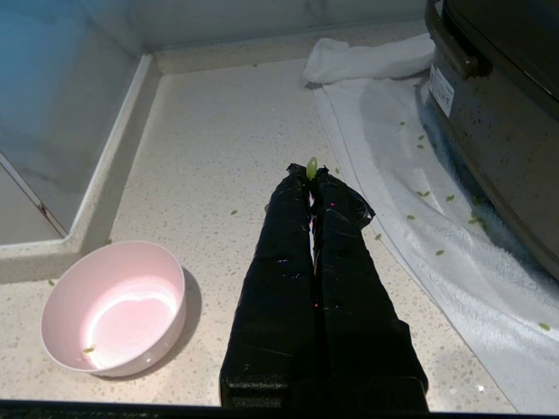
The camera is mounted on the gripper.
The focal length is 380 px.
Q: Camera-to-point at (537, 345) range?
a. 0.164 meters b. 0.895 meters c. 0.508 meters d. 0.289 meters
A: d
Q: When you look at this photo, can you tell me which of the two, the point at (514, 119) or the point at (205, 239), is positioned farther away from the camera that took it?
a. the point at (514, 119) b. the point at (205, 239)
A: b
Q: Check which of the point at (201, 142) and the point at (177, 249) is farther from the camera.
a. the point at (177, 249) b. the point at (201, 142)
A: b
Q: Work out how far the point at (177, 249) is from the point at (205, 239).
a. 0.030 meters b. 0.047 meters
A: a
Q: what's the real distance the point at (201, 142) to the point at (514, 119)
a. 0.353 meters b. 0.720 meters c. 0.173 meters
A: a
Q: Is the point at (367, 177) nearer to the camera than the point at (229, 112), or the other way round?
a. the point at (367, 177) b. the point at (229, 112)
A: a
